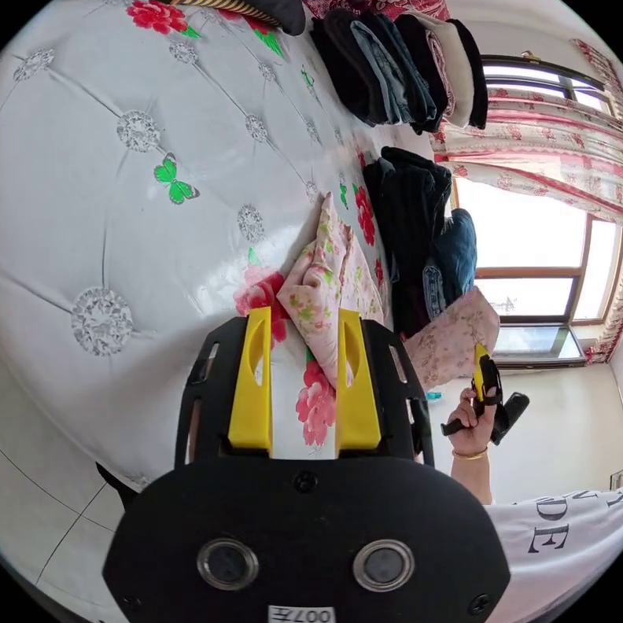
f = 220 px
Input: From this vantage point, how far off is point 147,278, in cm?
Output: 10.2 cm.
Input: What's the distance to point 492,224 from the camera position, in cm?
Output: 143.7 cm.
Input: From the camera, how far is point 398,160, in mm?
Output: 586 mm.
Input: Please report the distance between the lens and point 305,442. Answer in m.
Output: 0.238 m.
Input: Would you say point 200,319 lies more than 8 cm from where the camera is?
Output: Yes.
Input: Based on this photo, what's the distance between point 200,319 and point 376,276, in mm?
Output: 464 mm.
